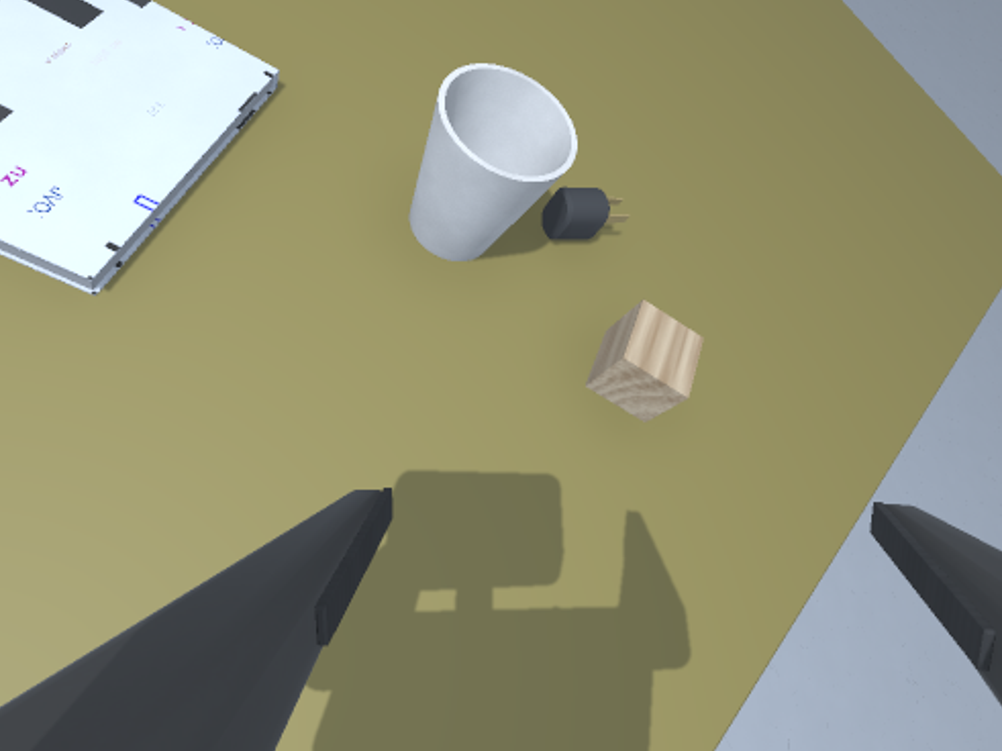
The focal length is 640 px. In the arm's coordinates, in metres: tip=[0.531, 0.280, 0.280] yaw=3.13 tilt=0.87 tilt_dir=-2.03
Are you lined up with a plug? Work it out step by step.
Plug: at (578, 213)
Where the gripper would land, going straight down: (379, 604)
Gap right in the picture ~ 0.073 m
Gap up in the picture ~ 0.206 m
Picture right, in the arm's axes = (cos(yaw), sin(yaw)) = (cos(3.13), sin(3.13)) = (-1.000, 0.012)
Picture up, in the arm's axes = (-sin(yaw), cos(yaw)) = (-0.012, -1.000)
Move = gap right * picture right + gap up * picture up = 0.073 * (-1.000, 0.012) + 0.206 * (-0.012, -1.000) = (-0.075, -0.205) m
New position = tip + move = (0.531, 0.280) + (-0.075, -0.205) = (0.456, 0.075) m
Distance to move = sqrt((-0.075)**2 + (-0.205)**2) = 0.218 m
Lined up (within 0.02 m)? 0.218 >= 0.02, so no
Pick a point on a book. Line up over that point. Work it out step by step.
Book: at (47, 92)
Where the gripper would land, going straight down: (379, 604)
Gap right in the picture ~ -0.184 m
Gap up in the picture ~ 0.192 m
Picture right, in the arm's axes = (cos(yaw), sin(yaw)) = (cos(3.13), sin(3.13)) = (-1.000, 0.012)
Picture up, in the arm's axes = (-sin(yaw), cos(yaw)) = (-0.012, -1.000)
Move = gap right * picture right + gap up * picture up = -0.184 * (-1.000, 0.012) + 0.192 * (-0.012, -1.000) = (0.182, -0.194) m
New position = tip + move = (0.531, 0.280) + (0.182, -0.194) = (0.713, 0.086) m
Distance to move = sqrt(0.182**2 + (-0.194)**2) = 0.266 m
Lined up before moving (within 0.02 m)? 0.266 >= 0.02, so no
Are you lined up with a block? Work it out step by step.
Block: at (645, 362)
Where the gripper would land, going straight down: (379, 604)
Gap right in the picture ~ 0.108 m
Gap up in the picture ~ 0.116 m
Picture right, in the arm's axes = (cos(yaw), sin(yaw)) = (cos(3.13), sin(3.13)) = (-1.000, 0.012)
Picture up, in the arm's axes = (-sin(yaw), cos(yaw)) = (-0.012, -1.000)
Move = gap right * picture right + gap up * picture up = 0.108 * (-1.000, 0.012) + 0.116 * (-0.012, -1.000) = (-0.109, -0.115) m
New position = tip + move = (0.531, 0.280) + (-0.109, -0.115) = (0.422, 0.165) m
Distance to move = sqrt((-0.109)**2 + (-0.115)**2) = 0.158 m
Lined up (within 0.02 m)? 0.158 >= 0.02, so no
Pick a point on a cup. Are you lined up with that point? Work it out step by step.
Cup: at (501, 135)
Where the gripper would land, going straight down: (379, 604)
Gap right in the picture ~ 0.015 m
Gap up in the picture ~ 0.223 m
Picture right, in the arm's axes = (cos(yaw), sin(yaw)) = (cos(3.13), sin(3.13)) = (-1.000, 0.012)
Picture up, in the arm's axes = (-sin(yaw), cos(yaw)) = (-0.012, -1.000)
Move = gap right * picture right + gap up * picture up = 0.015 * (-1.000, 0.012) + 0.223 * (-0.012, -1.000) = (-0.018, -0.223) m
New position = tip + move = (0.531, 0.280) + (-0.018, -0.223) = (0.513, 0.057) m
Distance to move = sqrt((-0.018)**2 + (-0.223)**2) = 0.224 m
Lined up (within 0.02 m)? 0.224 >= 0.02, so no
